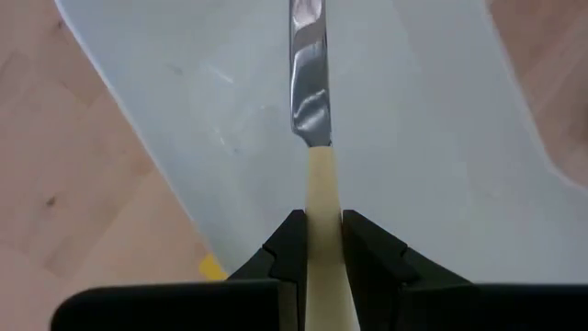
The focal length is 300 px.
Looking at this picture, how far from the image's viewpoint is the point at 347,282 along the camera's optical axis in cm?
9.5

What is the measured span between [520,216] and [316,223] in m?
0.17

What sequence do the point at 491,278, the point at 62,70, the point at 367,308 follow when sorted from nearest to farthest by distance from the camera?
1. the point at 367,308
2. the point at 62,70
3. the point at 491,278

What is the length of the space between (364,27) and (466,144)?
9.5 centimetres

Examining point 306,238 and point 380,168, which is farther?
point 380,168

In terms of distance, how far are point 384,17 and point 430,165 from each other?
93mm

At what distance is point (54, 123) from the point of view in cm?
16.5

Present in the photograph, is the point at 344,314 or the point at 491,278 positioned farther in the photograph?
the point at 491,278

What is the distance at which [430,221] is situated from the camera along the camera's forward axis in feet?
0.62

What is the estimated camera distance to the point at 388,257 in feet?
0.23

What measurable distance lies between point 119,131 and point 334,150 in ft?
0.41

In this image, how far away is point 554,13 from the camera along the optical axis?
17.9 cm

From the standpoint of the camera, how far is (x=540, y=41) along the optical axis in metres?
0.18

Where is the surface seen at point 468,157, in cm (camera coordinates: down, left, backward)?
(-0.7, -10.8, -18.5)

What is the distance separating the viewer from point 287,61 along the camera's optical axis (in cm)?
16.9

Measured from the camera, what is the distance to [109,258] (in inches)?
6.93

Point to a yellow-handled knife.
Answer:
(311, 102)

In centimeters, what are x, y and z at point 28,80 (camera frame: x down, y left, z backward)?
(-4.8, 14.6, -16.1)
